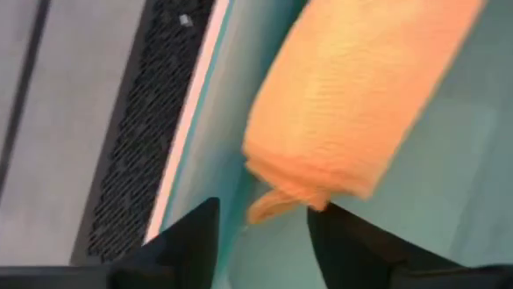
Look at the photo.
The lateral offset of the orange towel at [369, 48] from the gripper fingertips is 2.9 cm right.
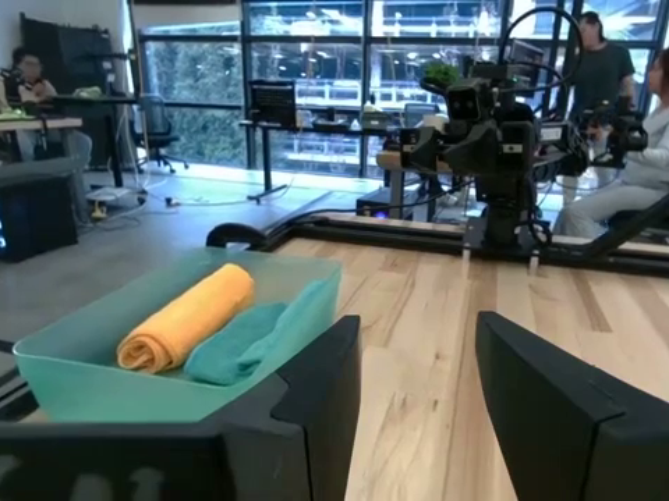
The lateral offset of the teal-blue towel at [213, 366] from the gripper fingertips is 13.8 cm left.
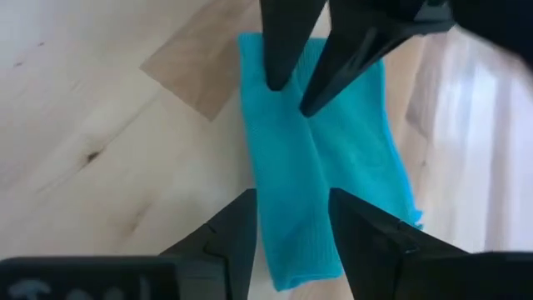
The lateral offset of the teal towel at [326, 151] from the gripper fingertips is 2.9 cm right.
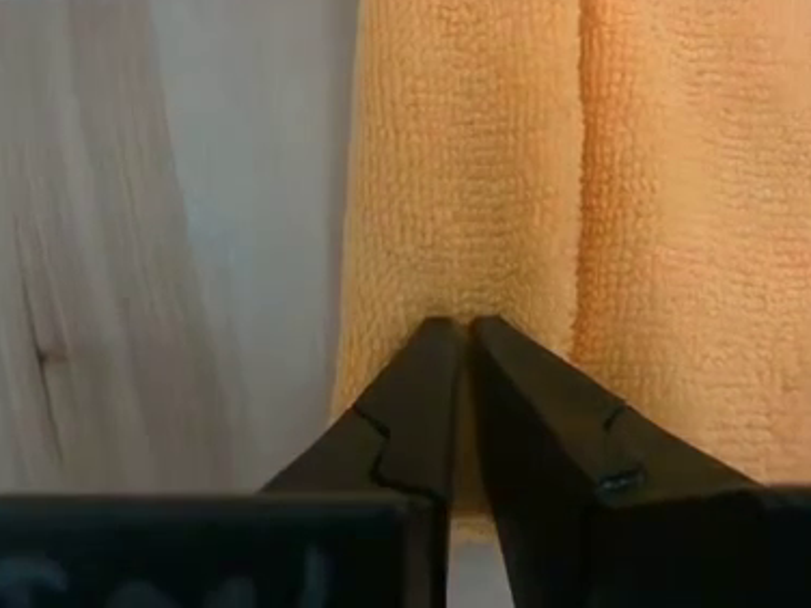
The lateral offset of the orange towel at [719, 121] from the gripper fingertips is 4.2 cm right.
